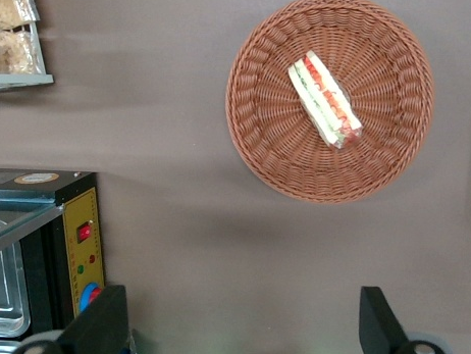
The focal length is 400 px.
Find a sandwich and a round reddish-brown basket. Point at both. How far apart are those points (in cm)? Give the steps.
Sandwich: at (324, 99), depth ≈ 52.1 cm
Round reddish-brown basket: at (262, 140), depth ≈ 62.0 cm
Offset across the image ≈ 9.8 cm
Depth offset = 62.0 - 52.1 = 9.9 cm
Distance = √(offset across the image² + depth offset²) = √(9.8² + 9.9²) = 13.9 cm
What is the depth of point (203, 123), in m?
0.637
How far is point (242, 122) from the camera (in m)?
0.593
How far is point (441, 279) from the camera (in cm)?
67.2
